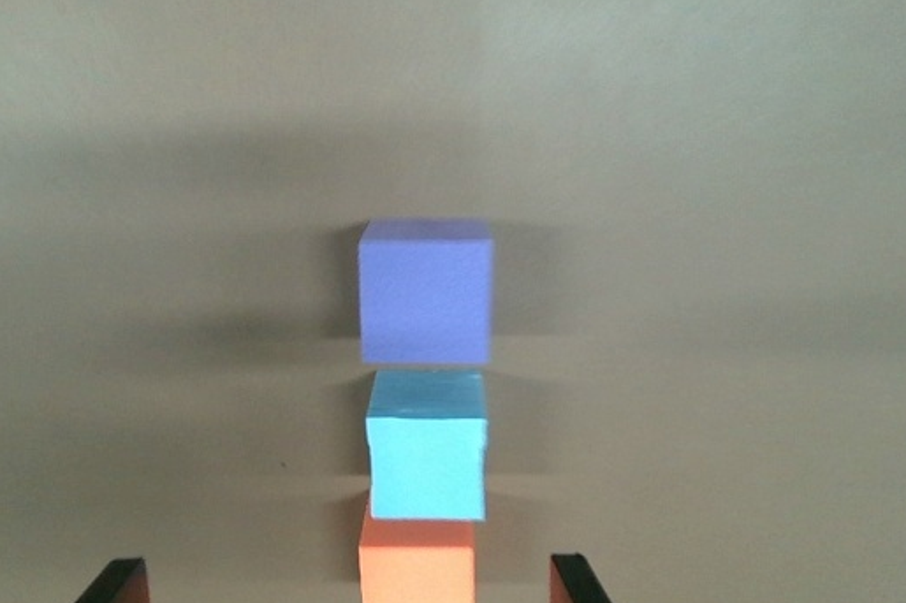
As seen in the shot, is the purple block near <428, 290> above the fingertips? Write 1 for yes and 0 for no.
1
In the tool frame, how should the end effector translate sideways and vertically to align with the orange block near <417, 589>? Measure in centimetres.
2.5 centimetres right, 11.0 centimetres down
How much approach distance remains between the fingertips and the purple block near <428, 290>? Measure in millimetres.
approximately 154 millimetres
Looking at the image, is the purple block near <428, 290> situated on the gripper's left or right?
right
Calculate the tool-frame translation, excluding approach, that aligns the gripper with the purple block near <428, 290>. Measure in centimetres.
2.7 centimetres right, 5.5 centimetres up
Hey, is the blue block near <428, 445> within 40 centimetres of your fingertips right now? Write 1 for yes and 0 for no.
1
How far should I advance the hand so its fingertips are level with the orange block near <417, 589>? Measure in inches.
approximately 7.6 inches
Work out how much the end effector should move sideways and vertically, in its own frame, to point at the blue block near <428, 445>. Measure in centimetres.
2.9 centimetres right, 2.3 centimetres down
